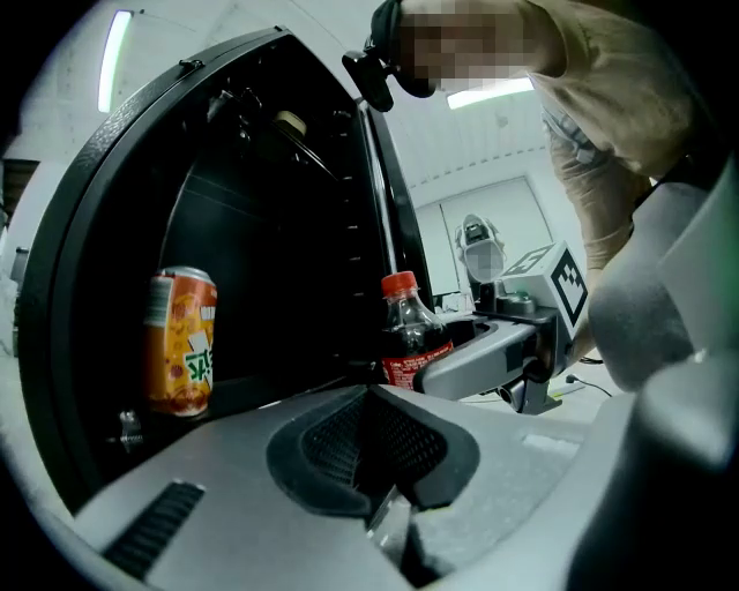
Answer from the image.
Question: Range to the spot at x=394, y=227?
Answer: 32.1 cm

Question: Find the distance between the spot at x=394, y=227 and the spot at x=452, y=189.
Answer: 333.2 cm

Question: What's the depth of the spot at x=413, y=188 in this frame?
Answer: 301.9 cm

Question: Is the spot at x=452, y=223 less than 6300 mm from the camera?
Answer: yes

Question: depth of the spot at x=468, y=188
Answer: 257.3 cm

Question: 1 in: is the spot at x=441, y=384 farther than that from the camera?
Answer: yes

